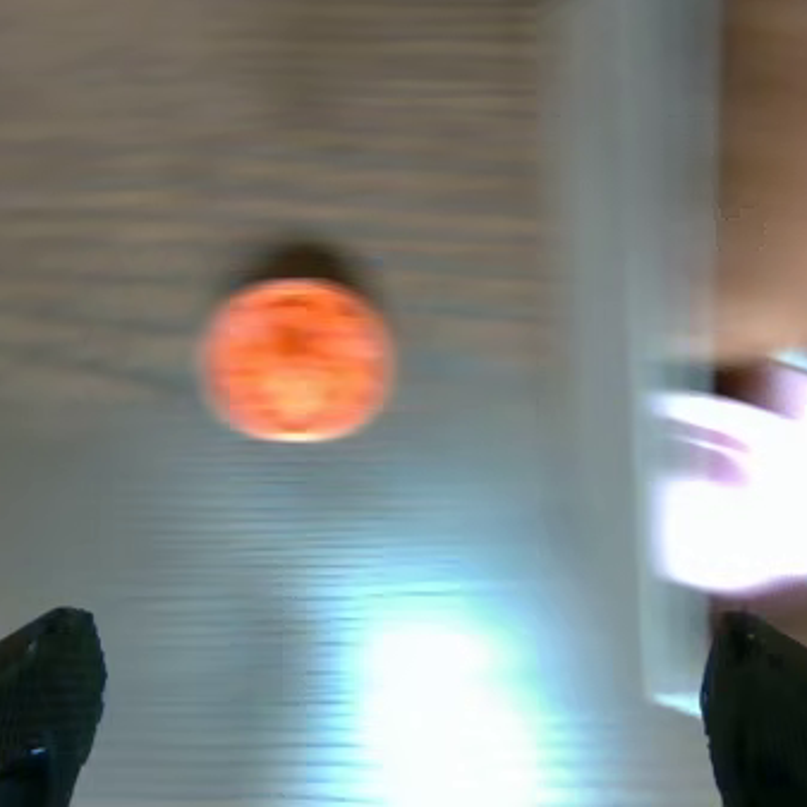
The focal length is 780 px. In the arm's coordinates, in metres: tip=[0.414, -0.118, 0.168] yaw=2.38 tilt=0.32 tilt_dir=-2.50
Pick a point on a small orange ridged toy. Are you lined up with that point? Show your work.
Small orange ridged toy: pixel (295, 348)
Where the gripper would land: (357, 415)
Offset right in the picture ≈ -0.019 m
Offset up in the picture ≈ 0.020 m
Picture right, in the arm's axes = (cos(yaw), sin(yaw)) = (cos(2.38), sin(2.38)) = (-0.724, 0.690)
Picture up, in the arm's axes = (-sin(yaw), cos(yaw)) = (-0.690, -0.724)
Move = offset right · picture right + offset up · picture up = -0.019 · (-0.724, 0.690) + 0.020 · (-0.690, -0.724) = (0.000, -0.028) m
Goal = tip + move = (0.414, -0.118) + (0.000, -0.028) = (0.414, -0.146) m
Distance to move = √(0.000² + (-0.028)²) = 0.028 m
Lined up (within 0.02 m)? 0.028 ≥ 0.02, so no
